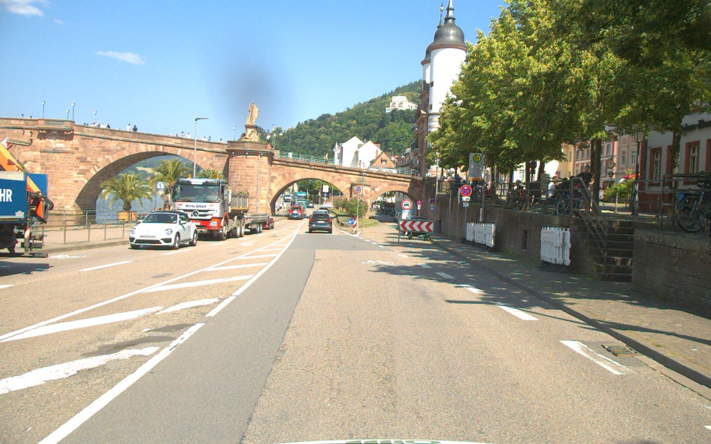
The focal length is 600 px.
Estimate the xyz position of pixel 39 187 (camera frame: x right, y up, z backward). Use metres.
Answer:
(-7.61, 0.70, -14.13)

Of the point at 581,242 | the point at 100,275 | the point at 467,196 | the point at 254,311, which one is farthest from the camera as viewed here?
the point at 467,196

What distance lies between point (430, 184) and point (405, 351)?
57.9 metres

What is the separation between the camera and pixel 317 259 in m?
18.5

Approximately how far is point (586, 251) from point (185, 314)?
403 inches

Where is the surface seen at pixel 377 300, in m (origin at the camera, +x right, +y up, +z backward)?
(0.27, -1.34, -10.24)

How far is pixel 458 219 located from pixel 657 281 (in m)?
27.4

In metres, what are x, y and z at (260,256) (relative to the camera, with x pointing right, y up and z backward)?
(-3.33, -1.20, -19.72)

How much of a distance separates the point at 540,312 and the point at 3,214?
35.9 feet

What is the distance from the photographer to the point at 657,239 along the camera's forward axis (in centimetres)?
1115

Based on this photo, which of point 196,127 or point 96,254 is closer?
point 96,254

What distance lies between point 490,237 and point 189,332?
19.1m

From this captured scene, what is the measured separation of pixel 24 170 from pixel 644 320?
43.9 ft

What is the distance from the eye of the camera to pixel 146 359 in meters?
6.16

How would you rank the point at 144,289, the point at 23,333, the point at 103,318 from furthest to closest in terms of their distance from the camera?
the point at 144,289, the point at 103,318, the point at 23,333

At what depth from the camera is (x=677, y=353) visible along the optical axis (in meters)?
6.28

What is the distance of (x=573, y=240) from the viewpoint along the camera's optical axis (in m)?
15.1

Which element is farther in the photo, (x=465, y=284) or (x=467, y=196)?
(x=467, y=196)

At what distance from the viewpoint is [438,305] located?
32.1 ft

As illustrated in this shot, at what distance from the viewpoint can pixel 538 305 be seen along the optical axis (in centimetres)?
996

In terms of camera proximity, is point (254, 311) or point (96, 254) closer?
point (254, 311)

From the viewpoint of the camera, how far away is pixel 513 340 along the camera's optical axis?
7.16m

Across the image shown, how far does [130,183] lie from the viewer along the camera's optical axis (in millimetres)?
54319
